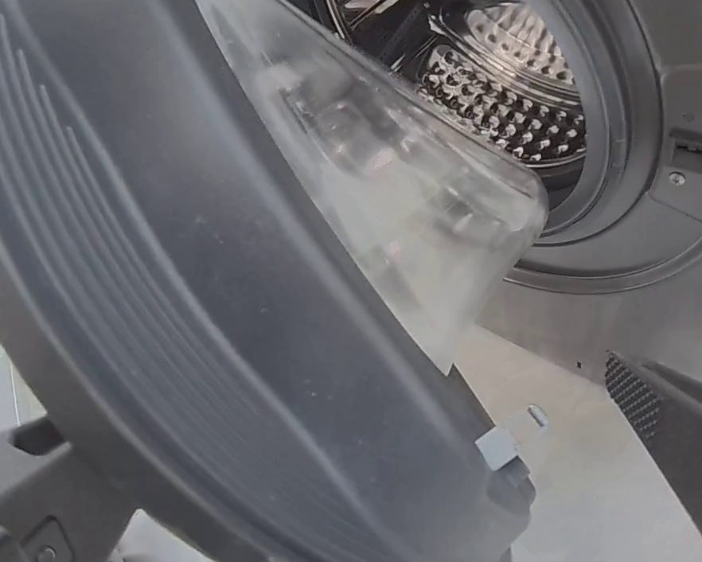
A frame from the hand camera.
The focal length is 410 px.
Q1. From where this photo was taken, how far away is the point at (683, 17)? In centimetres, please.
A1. Roughly 9.9 cm

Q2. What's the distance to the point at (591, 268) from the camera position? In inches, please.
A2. Roughly 11.5 in

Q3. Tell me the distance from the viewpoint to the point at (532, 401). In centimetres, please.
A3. Roughly 55.6 cm

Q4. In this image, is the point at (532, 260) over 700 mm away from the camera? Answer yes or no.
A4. No

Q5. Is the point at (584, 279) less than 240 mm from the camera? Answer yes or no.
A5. No

